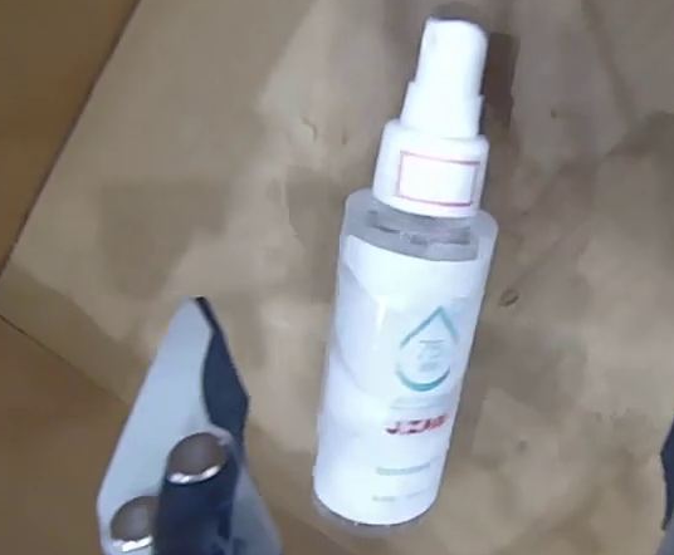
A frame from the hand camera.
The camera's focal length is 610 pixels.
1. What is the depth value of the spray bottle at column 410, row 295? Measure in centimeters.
Close to 13.5 centimeters.
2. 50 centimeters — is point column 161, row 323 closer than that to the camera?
yes
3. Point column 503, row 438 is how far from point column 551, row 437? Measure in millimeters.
Close to 16 millimeters.
